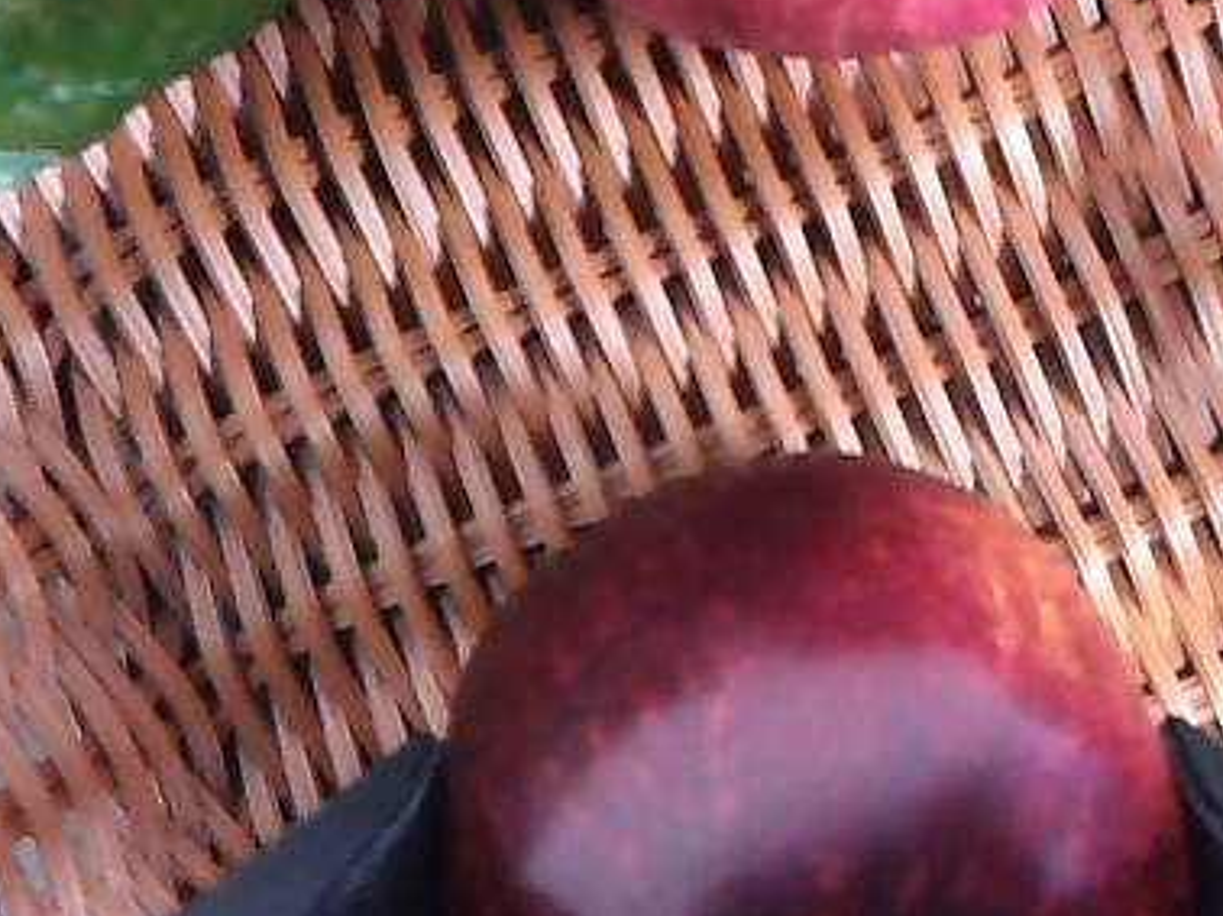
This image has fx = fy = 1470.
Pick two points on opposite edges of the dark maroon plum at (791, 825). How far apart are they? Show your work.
Physical size ≈ 5.1 cm
Opposite edges: (451, 825), (1179, 825)
Size in pixels = 1179 - 451 = 728 px
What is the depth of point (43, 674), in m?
0.144
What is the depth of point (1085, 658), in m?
0.105
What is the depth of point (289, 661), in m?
0.158
